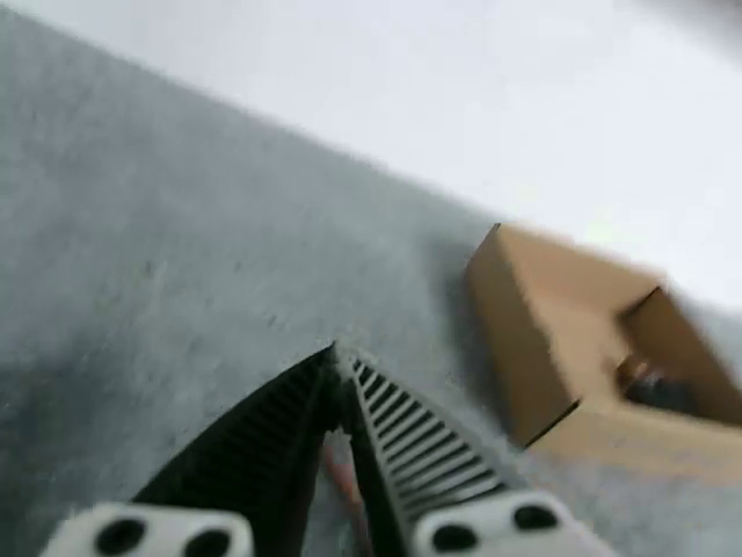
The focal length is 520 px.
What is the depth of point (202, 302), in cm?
25.8
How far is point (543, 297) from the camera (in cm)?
39.8
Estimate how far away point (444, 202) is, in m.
0.454
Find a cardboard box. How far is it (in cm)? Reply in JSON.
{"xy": [565, 312], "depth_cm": 39.4}
